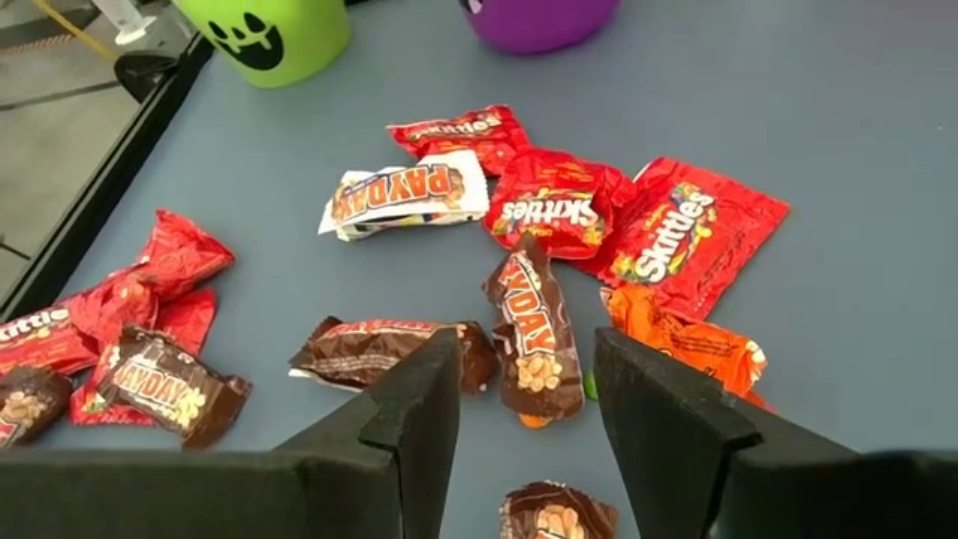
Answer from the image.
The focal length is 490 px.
Hit the orange candy packet near x=699, y=343 from its right side, as seen in the image: would it move toward the picture's middle? -> yes
If the camera were rotated 180 degrees about its viewing axis, would the orange candy packet near x=699, y=343 appear to the left of the gripper? -> yes
